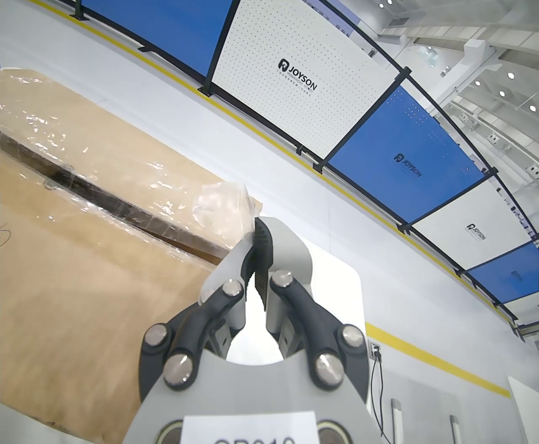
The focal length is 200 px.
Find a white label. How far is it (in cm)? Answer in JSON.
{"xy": [296, 427], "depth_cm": 4.7}
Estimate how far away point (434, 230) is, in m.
2.576
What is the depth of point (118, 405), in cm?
10.9
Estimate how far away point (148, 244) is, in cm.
16.1
